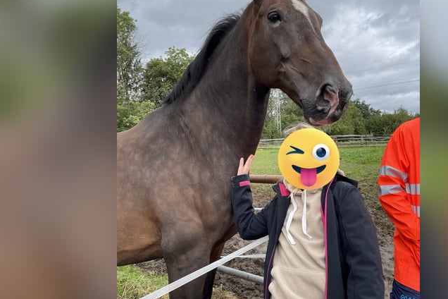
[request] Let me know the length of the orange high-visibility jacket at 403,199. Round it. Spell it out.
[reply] sixty-seven centimetres
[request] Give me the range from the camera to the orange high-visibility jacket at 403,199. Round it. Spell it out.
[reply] one hundred fifty-two centimetres
